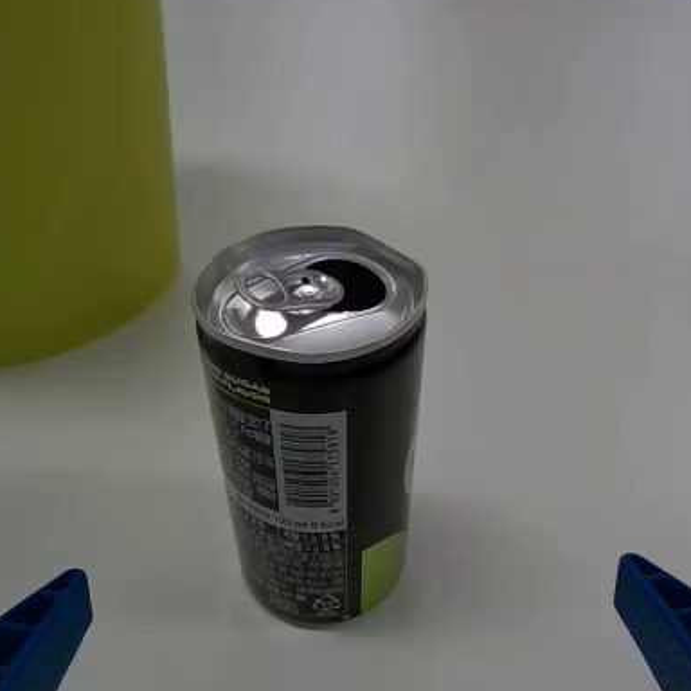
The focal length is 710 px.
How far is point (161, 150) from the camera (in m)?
0.307
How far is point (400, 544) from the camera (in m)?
0.198
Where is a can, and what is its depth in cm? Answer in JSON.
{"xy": [312, 371], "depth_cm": 14.1}
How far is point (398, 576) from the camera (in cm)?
21.1
